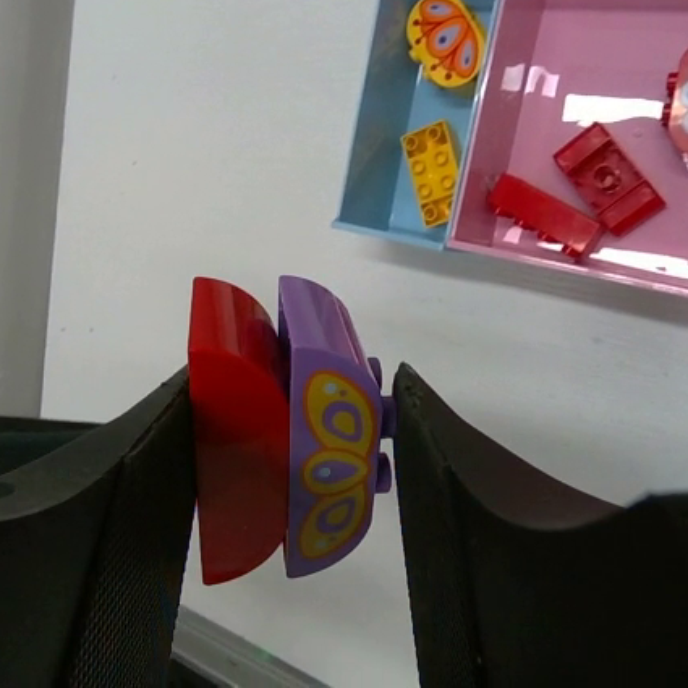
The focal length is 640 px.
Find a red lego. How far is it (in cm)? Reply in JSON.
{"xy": [607, 178], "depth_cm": 36.4}
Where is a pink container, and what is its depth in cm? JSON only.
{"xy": [599, 12], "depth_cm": 37.1}
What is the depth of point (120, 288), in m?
0.596
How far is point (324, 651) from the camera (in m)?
0.494
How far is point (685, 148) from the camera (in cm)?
32.5
